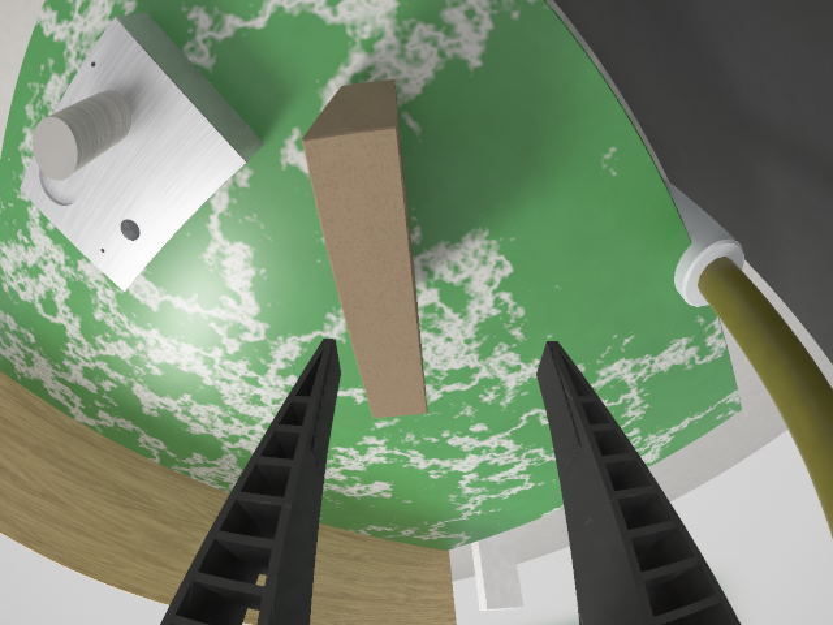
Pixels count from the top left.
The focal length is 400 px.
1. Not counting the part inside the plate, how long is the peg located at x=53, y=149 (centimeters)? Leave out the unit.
6
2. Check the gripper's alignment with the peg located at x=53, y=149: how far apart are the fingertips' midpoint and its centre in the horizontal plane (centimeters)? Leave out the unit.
22
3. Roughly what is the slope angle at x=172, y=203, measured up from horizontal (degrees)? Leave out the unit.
0
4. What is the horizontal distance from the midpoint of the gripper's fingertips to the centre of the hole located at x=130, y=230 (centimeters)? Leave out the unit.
22
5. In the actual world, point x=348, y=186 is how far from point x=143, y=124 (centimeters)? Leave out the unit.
18
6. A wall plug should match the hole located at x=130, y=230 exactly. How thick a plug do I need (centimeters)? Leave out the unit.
2
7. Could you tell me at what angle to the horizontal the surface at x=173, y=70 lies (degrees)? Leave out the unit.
89
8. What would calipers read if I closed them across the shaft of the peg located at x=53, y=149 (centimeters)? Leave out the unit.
4
